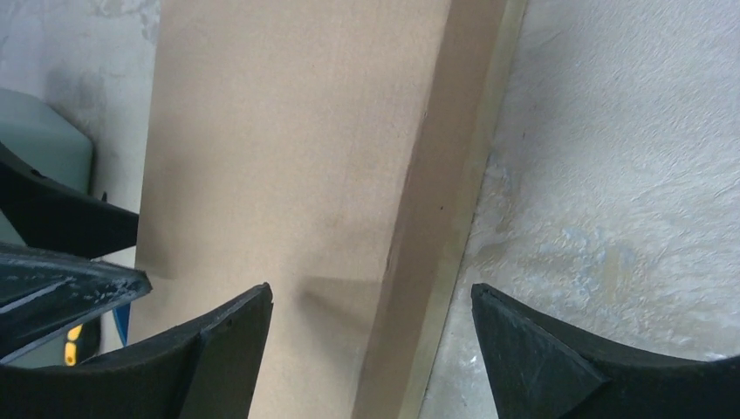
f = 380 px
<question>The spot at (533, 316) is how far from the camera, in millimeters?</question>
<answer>Somewhere near 101 mm.</answer>
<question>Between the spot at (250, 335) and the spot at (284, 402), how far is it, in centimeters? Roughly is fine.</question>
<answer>About 6 cm apart.</answer>
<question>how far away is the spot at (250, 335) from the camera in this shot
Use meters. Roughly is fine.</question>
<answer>Approximately 0.12 m.</answer>
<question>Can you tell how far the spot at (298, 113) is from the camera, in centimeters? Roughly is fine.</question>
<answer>I'd say 15 cm.</answer>
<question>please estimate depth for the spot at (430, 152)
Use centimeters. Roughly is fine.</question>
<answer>I'd say 13 cm.</answer>
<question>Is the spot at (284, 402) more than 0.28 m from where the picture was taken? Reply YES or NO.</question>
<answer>NO</answer>
